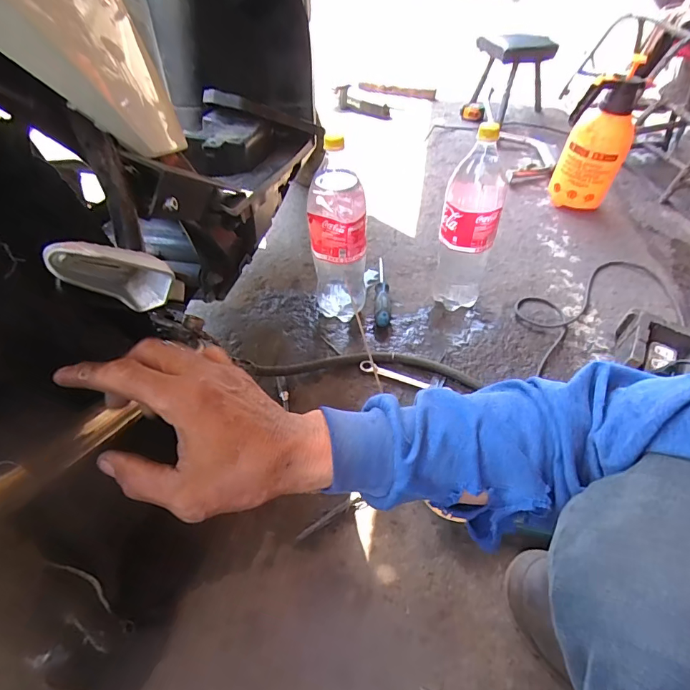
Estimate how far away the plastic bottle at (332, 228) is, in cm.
73.8
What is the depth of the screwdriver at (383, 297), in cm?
88.3
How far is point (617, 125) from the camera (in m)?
0.969
